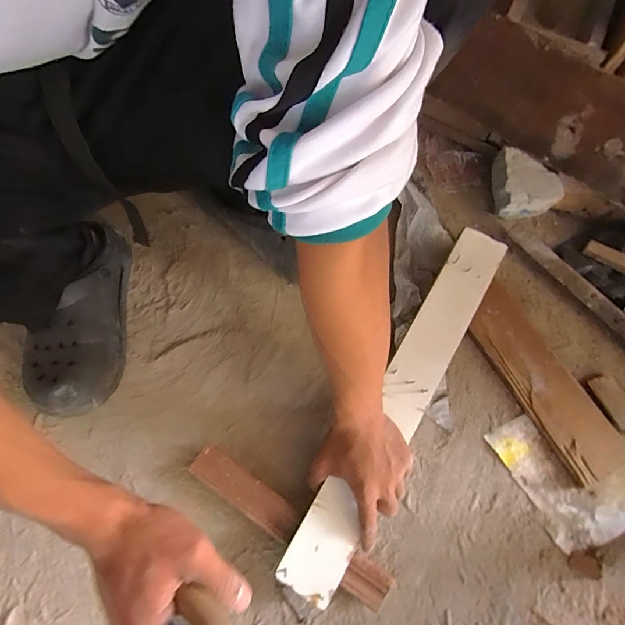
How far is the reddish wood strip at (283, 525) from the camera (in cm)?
45.0
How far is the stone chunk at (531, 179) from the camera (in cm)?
58.2
